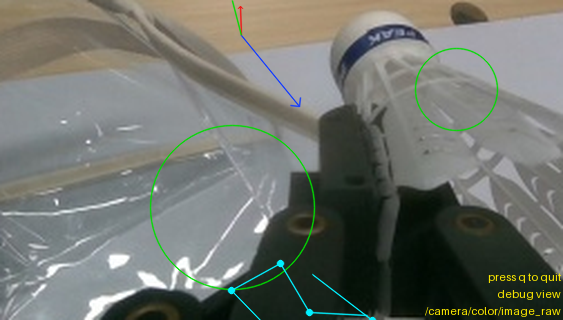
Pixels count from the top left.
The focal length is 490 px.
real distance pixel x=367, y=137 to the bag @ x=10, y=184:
11.7 inches
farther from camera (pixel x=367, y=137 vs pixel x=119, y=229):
pixel x=119, y=229
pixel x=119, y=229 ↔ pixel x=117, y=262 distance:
0.9 inches
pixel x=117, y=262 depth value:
12.8 inches
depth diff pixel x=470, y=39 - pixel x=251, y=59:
2.7 inches
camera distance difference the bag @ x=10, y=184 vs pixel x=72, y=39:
2.7 inches
